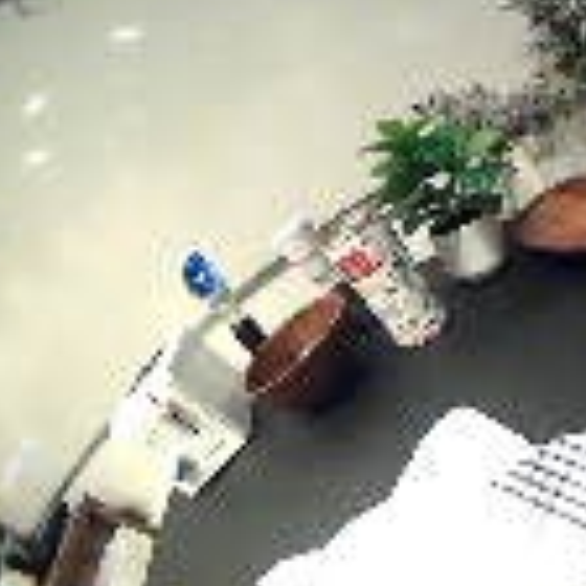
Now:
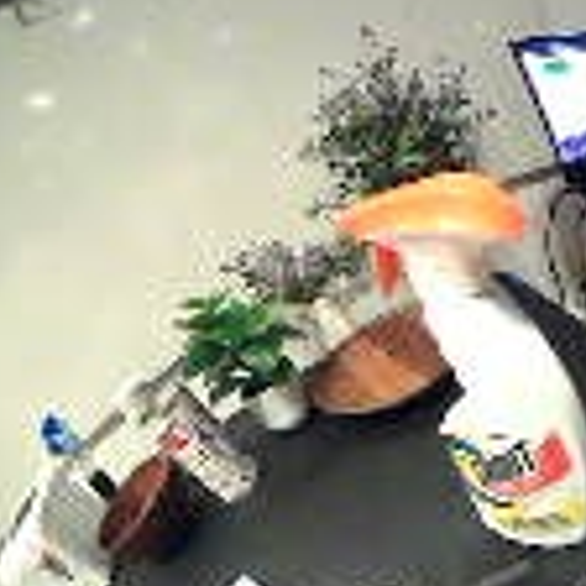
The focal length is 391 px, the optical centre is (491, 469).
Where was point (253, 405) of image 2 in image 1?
[446, 245]
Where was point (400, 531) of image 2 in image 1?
out of view
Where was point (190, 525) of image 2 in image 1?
[359, 372]
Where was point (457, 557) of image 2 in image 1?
out of view
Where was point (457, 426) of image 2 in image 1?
out of view
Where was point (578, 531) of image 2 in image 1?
out of view
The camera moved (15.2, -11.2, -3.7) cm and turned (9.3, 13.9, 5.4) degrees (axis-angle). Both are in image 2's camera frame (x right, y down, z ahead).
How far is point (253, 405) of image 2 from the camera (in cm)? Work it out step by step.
In image 1: (446, 245)
Lens distortion: too large to triangulate
Depth ≈ 50.6 cm
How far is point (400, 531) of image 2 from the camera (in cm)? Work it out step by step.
In image 1: out of view, so can't triangulate
Depth ≈ 39.1 cm
